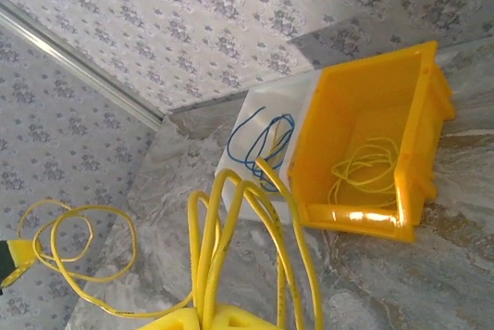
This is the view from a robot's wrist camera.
how long is the yellow bin located at (392,95) actually, not in the image
Round it. -> approx. 7 inches
Camera distance of the yellow bin located at (392,95)? Round it. -> approx. 16 inches
